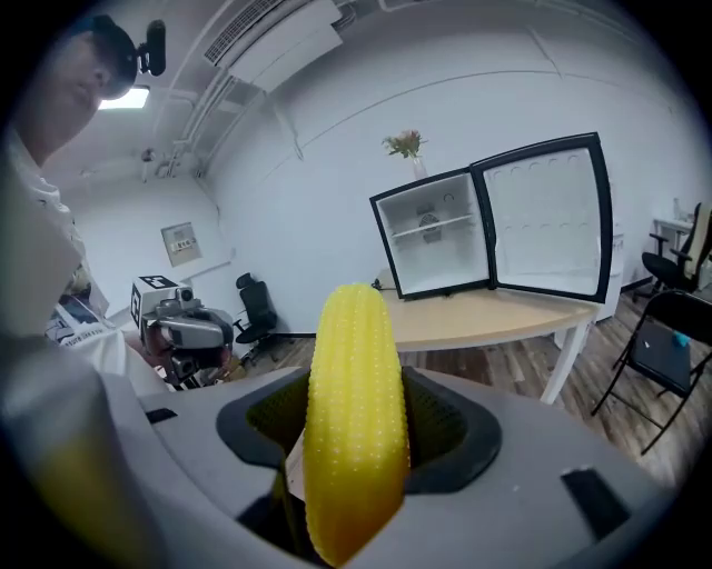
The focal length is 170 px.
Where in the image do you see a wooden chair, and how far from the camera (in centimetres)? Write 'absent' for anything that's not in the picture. absent
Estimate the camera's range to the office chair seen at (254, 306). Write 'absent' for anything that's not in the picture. 218.6 cm.
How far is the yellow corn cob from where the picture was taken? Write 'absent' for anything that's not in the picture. 7.1 cm.
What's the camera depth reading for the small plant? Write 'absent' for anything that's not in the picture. 62.6 cm.
